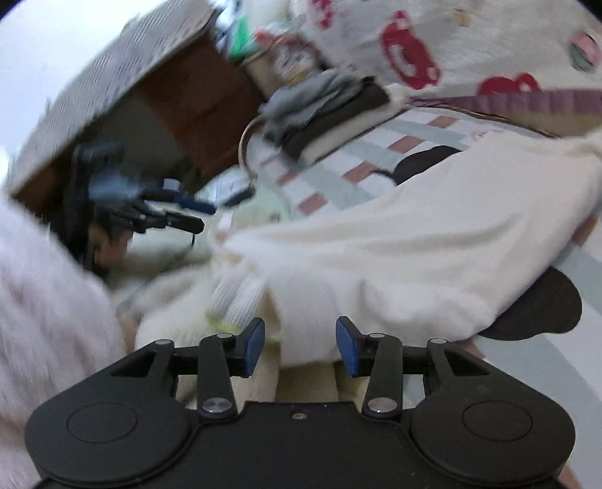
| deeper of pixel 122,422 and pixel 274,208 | pixel 274,208 |
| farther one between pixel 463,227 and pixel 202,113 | pixel 202,113 |
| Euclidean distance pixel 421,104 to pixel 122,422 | 91 cm |
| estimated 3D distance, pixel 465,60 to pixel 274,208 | 58 cm |
